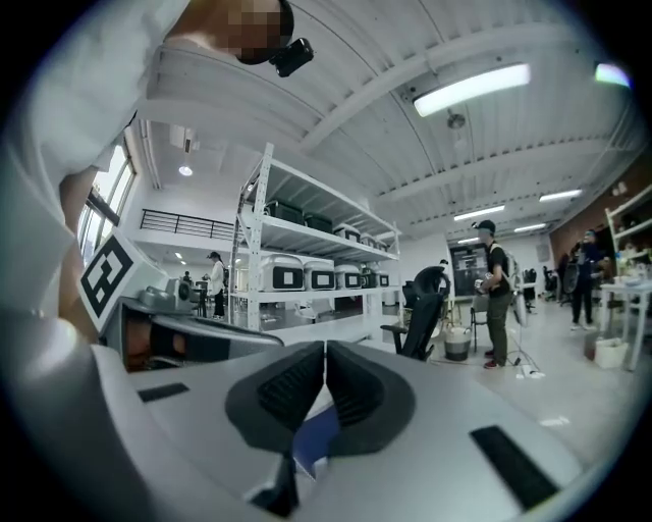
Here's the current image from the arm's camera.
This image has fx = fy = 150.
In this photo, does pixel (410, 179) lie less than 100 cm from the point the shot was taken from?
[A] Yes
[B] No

[B]

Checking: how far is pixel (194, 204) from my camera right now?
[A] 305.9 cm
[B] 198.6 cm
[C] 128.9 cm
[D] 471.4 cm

[D]

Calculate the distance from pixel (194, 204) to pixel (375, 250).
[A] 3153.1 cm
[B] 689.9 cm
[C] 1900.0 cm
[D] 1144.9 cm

[B]

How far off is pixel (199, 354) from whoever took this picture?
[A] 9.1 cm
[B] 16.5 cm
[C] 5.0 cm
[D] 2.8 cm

[A]

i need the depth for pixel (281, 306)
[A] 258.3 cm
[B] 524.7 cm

[B]

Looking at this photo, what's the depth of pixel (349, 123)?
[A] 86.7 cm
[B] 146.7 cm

[B]

